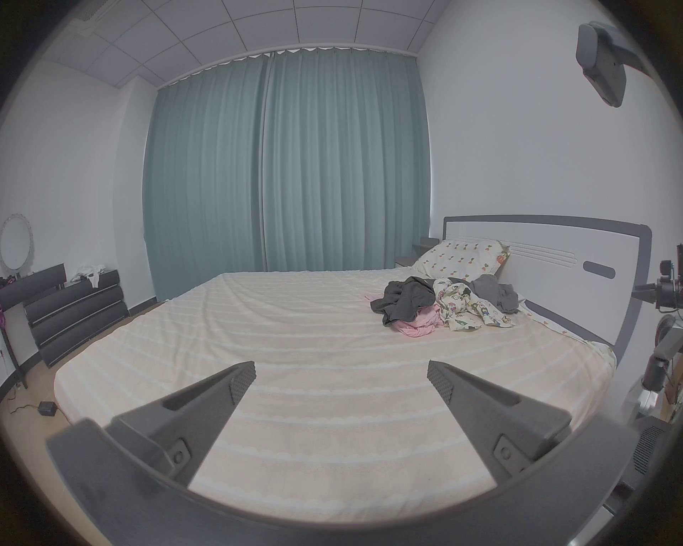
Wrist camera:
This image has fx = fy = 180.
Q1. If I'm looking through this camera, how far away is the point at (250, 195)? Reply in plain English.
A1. Seen from the camera, the point at (250, 195) lies at a depth of 158.1 centimetres.

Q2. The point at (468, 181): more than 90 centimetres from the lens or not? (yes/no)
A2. Yes

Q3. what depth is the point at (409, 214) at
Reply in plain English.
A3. Relative to the camera, the point at (409, 214) sits at a depth of 179.4 centimetres.

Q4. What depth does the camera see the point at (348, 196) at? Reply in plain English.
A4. From the lens, the point at (348, 196) is about 166.4 centimetres away.

